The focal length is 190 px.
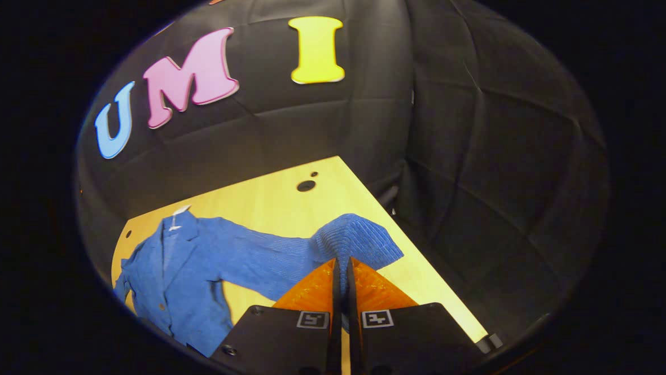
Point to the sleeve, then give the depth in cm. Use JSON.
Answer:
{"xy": [353, 239], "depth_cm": 16.4}

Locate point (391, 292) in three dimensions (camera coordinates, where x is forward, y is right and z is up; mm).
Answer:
(85, 34, -70)

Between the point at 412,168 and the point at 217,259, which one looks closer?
the point at 217,259

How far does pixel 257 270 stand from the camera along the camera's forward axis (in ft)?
0.86

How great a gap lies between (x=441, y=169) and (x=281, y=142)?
58.2cm

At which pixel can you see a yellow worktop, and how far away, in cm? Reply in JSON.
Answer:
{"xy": [291, 202], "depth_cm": 44.0}

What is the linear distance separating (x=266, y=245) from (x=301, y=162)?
0.39 meters

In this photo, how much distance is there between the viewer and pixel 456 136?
18.55 inches

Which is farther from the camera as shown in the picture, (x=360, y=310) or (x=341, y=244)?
(x=341, y=244)

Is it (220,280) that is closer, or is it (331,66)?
(220,280)

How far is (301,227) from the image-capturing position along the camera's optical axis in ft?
1.16

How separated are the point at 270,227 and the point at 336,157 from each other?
0.39 m

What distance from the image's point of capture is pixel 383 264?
6.40 inches

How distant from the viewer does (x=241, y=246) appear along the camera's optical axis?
1.033 feet

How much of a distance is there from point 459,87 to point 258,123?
64.8 cm

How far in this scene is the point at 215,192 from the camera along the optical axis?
1.800 ft

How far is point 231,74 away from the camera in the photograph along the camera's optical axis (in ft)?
1.19

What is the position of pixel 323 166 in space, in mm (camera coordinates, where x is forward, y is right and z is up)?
(598, -33, 80)

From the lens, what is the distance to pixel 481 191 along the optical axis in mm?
437
